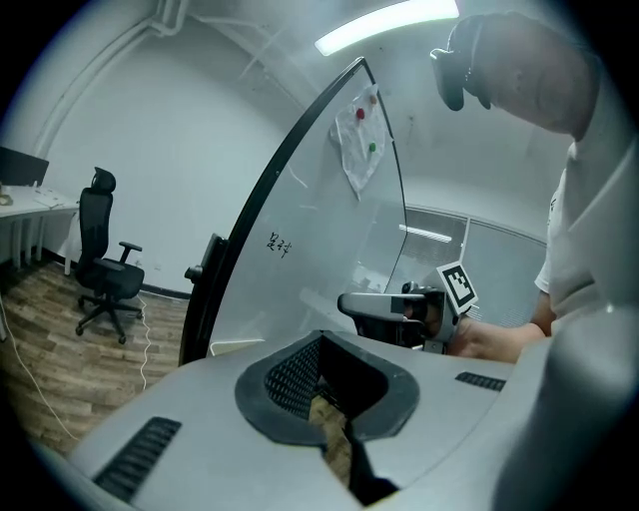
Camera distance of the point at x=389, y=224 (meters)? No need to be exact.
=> Relative to the camera, the point at x=389, y=224 sits at a depth of 0.70 m.
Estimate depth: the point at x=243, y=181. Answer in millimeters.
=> In camera coordinates, the point at x=243, y=181 has a depth of 1702 mm.
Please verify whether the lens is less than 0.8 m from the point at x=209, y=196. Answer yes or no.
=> no
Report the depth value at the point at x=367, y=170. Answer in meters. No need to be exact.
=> From the lens, the point at x=367, y=170 is about 0.38 m away.
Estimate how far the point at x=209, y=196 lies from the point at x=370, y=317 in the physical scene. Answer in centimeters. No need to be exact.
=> distance from the point at x=370, y=317 to the point at x=209, y=196 is roughly 204 cm
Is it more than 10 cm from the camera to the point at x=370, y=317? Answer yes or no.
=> yes
